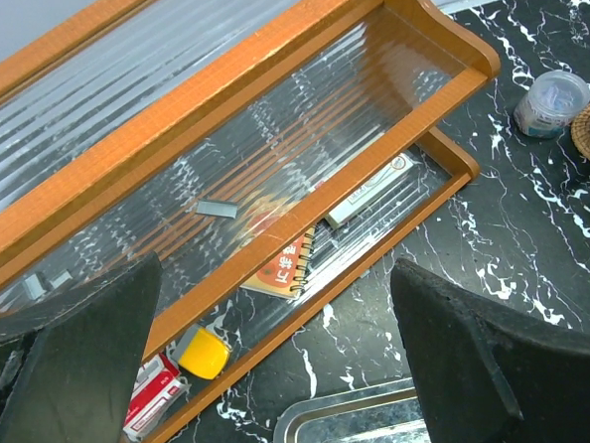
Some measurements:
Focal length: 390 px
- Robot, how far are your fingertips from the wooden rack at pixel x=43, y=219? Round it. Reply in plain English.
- Straight-line range from the fingertips to the wooden rack: 11cm.
